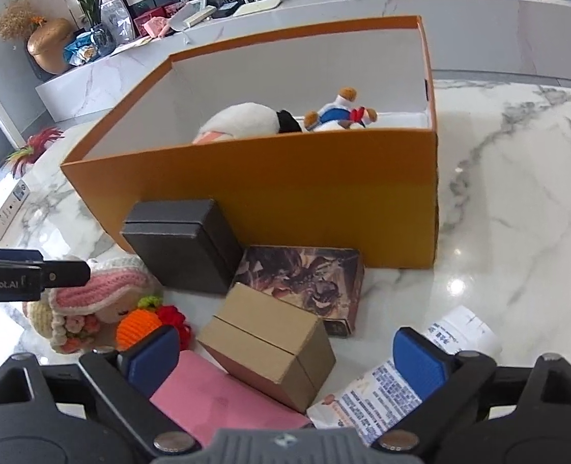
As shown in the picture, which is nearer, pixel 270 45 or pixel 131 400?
pixel 131 400

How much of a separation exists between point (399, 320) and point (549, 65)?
1.374 m

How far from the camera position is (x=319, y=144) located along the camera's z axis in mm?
201

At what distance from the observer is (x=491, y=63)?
114.8 cm

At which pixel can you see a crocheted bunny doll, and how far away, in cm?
(91,305), 24.9 cm

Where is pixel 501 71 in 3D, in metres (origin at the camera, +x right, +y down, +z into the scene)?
(0.791, -0.595, 1.150)

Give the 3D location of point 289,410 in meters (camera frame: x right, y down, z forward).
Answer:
(0.002, 0.103, 0.205)

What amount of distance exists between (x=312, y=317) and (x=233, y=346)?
4.3cm

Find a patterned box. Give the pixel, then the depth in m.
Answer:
(305, 277), 0.252 m

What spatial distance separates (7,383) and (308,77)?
389 millimetres

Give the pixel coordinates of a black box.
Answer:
(182, 244)

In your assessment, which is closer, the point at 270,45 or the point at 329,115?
the point at 329,115

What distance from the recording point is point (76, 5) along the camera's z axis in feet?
5.587

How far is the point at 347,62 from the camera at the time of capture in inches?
14.28

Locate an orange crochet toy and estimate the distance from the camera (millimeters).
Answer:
(139, 323), 241 millimeters

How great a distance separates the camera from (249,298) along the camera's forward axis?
0.688 ft

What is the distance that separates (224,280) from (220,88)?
259 mm

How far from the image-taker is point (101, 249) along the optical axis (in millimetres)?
375

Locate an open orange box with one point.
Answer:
(274, 198)

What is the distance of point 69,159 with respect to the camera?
0.953 feet

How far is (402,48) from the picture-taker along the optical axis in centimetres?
33.3

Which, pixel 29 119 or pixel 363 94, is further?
pixel 29 119

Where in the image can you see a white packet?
(401, 386)
